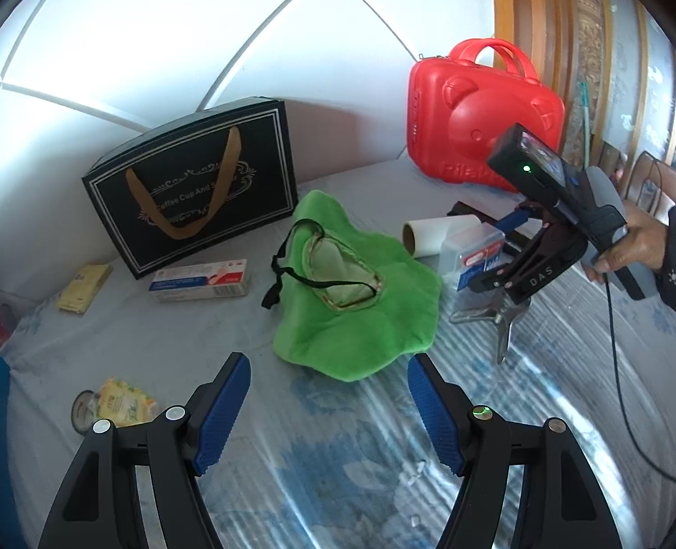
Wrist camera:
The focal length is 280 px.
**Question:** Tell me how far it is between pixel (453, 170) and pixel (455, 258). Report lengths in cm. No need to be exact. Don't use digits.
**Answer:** Twenty-five centimetres.

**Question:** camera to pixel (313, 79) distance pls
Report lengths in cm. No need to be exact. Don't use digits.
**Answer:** Forty-one centimetres.

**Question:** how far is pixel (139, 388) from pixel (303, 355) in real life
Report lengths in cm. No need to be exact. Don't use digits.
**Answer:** Nineteen centimetres.

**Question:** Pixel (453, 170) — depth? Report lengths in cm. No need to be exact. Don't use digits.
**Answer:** Forty-four centimetres.

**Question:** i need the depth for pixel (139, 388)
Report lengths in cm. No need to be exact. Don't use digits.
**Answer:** Twenty-two centimetres.

